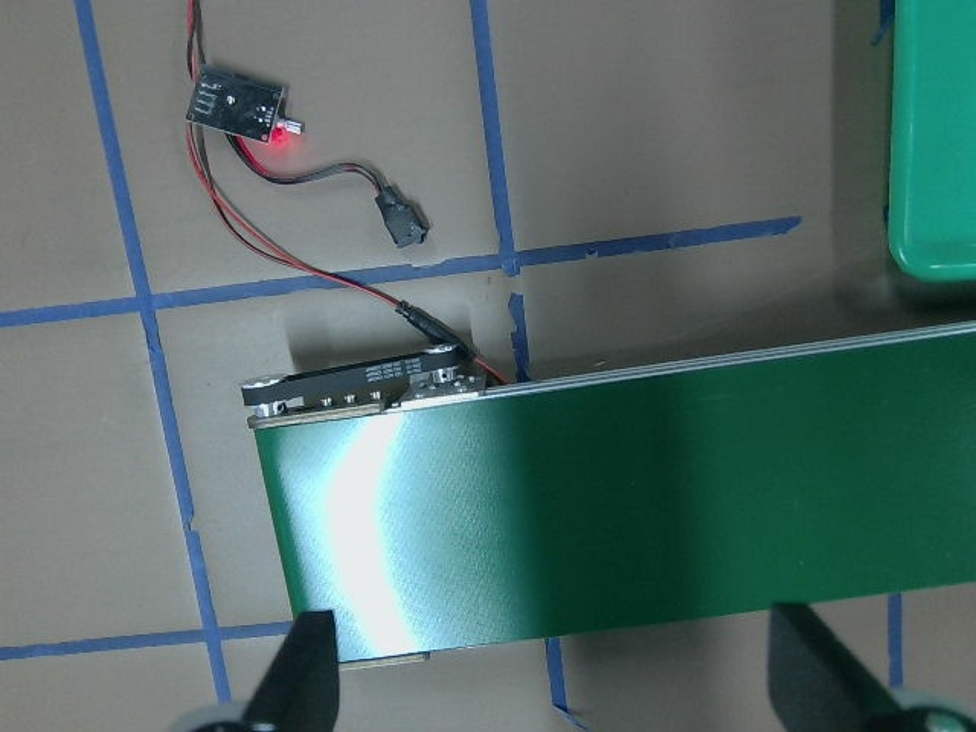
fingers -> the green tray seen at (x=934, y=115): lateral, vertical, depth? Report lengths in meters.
Right by 0.256 m, up by 0.181 m, forward by 0.296 m
